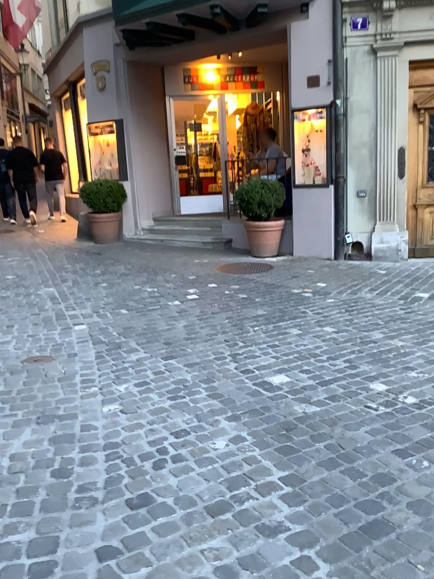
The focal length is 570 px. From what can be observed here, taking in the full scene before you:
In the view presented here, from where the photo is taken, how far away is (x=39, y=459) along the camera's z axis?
2.52 metres

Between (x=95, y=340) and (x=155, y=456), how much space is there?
188 centimetres

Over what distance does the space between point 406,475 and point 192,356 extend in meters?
1.85

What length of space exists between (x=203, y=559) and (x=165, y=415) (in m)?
1.13

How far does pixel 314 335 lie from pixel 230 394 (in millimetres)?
1305

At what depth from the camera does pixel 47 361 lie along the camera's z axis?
3797mm

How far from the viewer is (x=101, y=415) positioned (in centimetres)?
294

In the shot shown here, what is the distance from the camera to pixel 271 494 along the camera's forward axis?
2.16 metres

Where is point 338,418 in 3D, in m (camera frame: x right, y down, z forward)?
(0.59, 0.63, 2.81)

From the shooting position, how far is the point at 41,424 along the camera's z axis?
9.44 feet

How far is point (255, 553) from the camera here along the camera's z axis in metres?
1.84

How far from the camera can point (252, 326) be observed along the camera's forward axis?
4.52 meters

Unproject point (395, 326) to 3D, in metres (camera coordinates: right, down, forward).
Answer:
(1.39, 0.29, 4.46)

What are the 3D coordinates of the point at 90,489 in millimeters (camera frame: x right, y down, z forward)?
(-491, 774, 2267)

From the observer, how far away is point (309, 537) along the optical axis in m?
1.90

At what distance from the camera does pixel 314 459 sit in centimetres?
241
